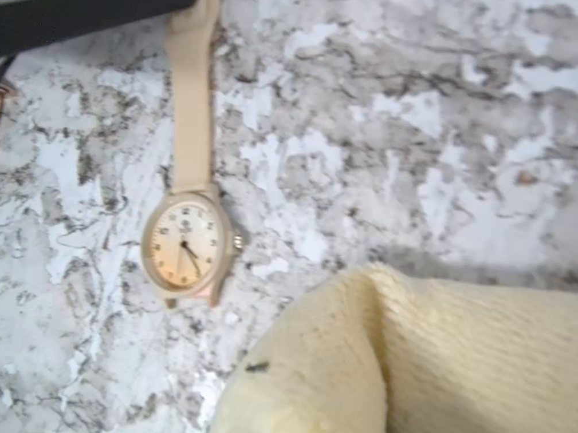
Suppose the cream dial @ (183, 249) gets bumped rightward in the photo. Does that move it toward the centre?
Yes.
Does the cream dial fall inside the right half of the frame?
No.
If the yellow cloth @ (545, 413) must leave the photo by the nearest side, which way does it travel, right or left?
Right.
